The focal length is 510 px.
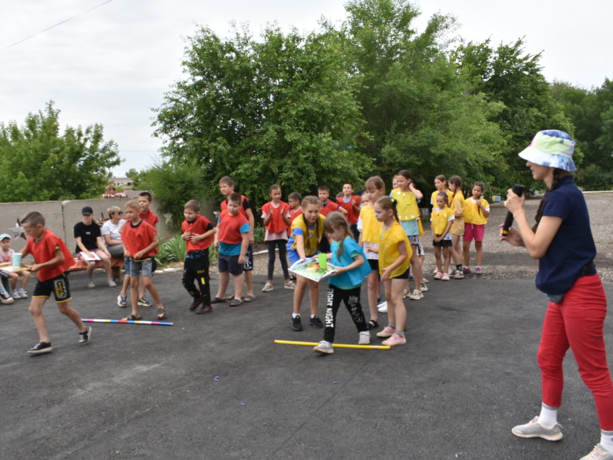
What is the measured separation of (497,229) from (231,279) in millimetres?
13121

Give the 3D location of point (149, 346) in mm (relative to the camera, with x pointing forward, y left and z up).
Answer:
(5938, 1855, -1371)

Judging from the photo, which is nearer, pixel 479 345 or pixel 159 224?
pixel 479 345

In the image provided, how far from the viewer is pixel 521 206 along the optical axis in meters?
3.19

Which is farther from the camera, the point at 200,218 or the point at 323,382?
the point at 200,218

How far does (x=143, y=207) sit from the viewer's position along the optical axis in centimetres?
799

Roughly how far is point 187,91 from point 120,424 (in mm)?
14492

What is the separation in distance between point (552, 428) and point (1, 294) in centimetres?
904

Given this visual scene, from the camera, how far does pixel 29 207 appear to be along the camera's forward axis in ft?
41.8

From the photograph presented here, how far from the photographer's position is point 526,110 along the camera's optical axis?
38798 mm

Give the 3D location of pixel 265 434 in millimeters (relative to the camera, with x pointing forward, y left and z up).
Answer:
(3657, 297, -1472)

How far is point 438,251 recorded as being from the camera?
935cm

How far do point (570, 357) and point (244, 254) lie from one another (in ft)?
15.1

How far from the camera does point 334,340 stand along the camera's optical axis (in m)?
5.88

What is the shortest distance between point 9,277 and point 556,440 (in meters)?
9.34

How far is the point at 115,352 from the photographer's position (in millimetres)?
5744

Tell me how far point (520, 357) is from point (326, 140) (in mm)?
12077

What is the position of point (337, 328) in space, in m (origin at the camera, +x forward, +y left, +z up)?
(6.40, -0.39, -1.24)

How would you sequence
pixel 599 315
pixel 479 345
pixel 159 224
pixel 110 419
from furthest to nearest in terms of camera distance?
pixel 159 224, pixel 479 345, pixel 110 419, pixel 599 315

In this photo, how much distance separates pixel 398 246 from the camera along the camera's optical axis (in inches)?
220

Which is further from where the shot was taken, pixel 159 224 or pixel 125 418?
pixel 159 224

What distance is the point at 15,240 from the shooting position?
11.7 metres

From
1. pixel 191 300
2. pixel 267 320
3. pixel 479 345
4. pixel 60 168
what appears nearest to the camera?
pixel 479 345
